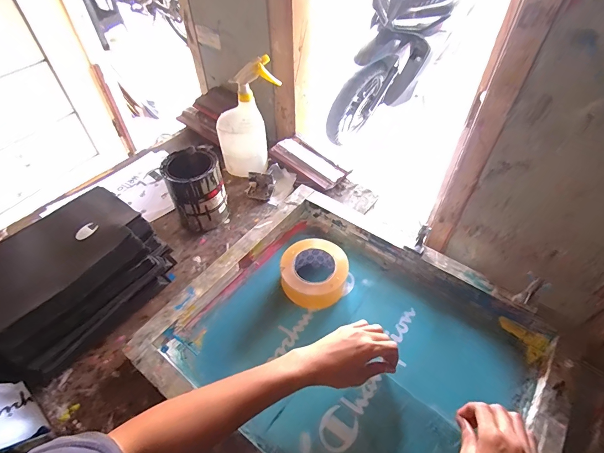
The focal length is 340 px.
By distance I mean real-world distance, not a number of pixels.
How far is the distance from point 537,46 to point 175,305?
0.665 metres

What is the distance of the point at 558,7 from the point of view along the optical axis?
43.2 cm

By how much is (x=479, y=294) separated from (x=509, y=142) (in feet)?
0.858

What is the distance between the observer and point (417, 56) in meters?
1.665

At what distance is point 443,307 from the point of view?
2.068 ft

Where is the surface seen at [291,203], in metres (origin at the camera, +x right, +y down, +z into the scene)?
(-0.022, -0.049, 0.737)

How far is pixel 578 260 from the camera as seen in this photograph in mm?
606

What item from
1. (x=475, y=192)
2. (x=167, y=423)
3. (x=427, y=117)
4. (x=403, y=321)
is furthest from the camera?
(x=427, y=117)

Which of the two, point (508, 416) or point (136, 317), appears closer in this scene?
point (508, 416)

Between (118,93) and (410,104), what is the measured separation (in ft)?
5.049

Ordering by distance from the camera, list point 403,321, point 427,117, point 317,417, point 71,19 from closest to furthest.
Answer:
point 317,417, point 403,321, point 71,19, point 427,117

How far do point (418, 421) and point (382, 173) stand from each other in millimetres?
1846

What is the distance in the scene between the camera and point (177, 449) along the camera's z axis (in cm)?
37.6

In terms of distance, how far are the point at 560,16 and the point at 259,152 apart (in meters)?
0.575

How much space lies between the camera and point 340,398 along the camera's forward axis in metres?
0.514

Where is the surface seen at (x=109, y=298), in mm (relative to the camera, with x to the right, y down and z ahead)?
(-301, 113, 539)

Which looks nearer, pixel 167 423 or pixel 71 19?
pixel 167 423

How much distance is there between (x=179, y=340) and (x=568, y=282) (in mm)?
713

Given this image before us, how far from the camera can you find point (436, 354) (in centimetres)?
56.6

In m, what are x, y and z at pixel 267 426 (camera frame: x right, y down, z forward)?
(-0.049, 0.287, 0.493)

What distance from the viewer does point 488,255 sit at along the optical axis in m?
0.718

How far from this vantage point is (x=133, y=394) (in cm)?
52.6

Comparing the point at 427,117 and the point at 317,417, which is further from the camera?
the point at 427,117
